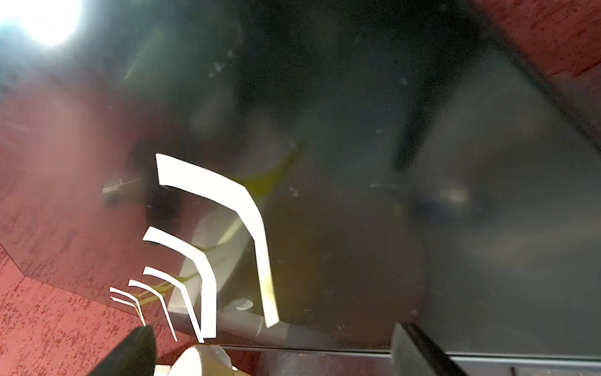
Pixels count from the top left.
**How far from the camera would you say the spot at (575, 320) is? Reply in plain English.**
Along the camera's viewing axis, the spot at (575, 320) is 14.2 centimeters out.

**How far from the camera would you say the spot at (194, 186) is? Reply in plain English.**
Along the camera's viewing axis, the spot at (194, 186) is 11.4 centimeters out.

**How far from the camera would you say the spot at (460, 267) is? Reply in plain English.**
Along the camera's viewing axis, the spot at (460, 267) is 12.4 centimeters out.

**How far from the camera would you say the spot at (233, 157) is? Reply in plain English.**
Along the camera's viewing axis, the spot at (233, 157) is 9.4 centimeters out.

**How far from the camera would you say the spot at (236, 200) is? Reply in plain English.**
Along the camera's viewing axis, the spot at (236, 200) is 11.6 centimeters out.

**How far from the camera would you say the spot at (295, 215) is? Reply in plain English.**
Along the camera's viewing axis, the spot at (295, 215) is 11.7 centimeters out.

